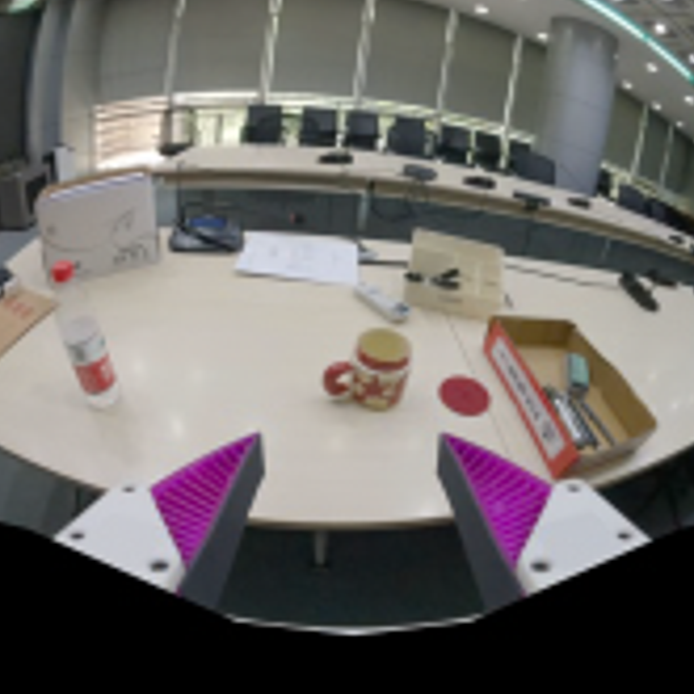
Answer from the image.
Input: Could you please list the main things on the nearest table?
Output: Bottle, mug, red disc, boxes, papers
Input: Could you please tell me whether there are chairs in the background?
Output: Yes, there is a row of dark chairs in the background.
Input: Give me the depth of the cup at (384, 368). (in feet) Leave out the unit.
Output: 1.6
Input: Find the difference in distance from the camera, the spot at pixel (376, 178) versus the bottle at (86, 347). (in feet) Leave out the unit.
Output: 4.9
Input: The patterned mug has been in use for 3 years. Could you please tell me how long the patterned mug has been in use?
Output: 3 years
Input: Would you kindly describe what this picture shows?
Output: A gripper with two purple-lined fingers faces a pale table in a meeting room, with various everyday items laid out on it.
